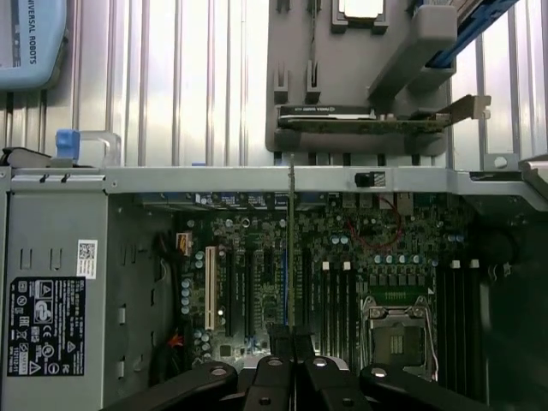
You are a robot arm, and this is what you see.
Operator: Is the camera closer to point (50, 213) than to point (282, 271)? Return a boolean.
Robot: true
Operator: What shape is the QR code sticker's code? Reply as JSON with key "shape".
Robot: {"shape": "square"}
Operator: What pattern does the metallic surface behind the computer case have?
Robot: It has parallel ridges or grooves running in straight lines.
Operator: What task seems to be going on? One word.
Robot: Assembly
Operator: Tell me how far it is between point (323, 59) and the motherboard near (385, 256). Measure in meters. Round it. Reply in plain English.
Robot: Around 0.23 m.
